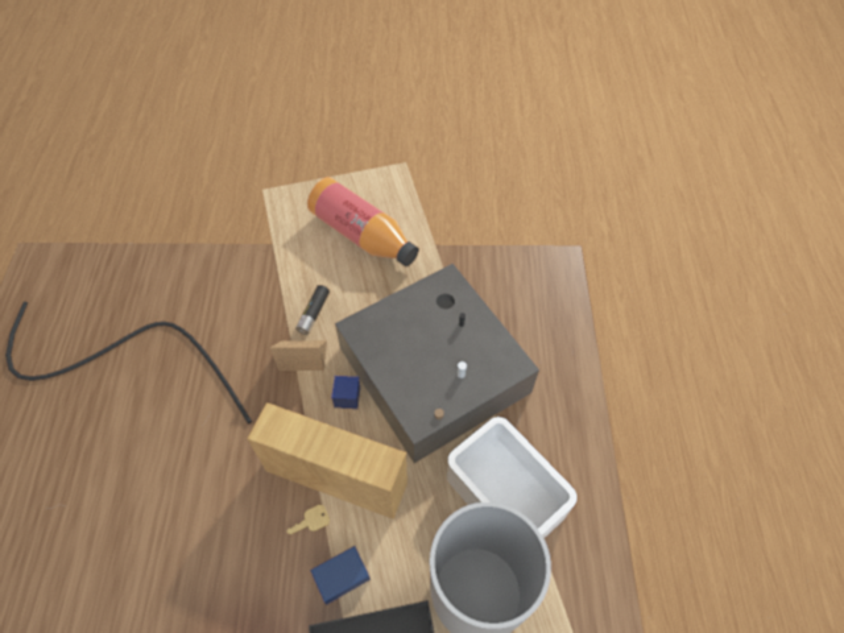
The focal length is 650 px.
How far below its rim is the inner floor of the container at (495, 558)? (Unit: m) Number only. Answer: 0.13
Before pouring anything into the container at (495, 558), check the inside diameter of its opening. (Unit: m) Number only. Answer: 0.09
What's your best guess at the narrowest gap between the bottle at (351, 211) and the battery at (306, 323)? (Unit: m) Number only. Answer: 0.07
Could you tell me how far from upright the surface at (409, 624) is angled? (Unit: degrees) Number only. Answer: 90
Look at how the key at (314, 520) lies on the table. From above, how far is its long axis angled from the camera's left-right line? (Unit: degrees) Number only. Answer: 27
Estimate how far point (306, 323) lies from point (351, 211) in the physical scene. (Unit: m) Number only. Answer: 0.16
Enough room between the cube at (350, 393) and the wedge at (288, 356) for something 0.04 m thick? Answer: no
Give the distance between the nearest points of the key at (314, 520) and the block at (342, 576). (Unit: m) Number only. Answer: 0.04
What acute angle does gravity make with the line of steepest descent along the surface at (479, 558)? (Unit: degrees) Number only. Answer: 90
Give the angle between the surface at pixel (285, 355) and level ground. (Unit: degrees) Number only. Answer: 90
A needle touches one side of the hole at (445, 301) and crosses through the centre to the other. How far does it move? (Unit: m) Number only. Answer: 0.02
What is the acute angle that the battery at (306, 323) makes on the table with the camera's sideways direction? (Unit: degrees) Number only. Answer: 72
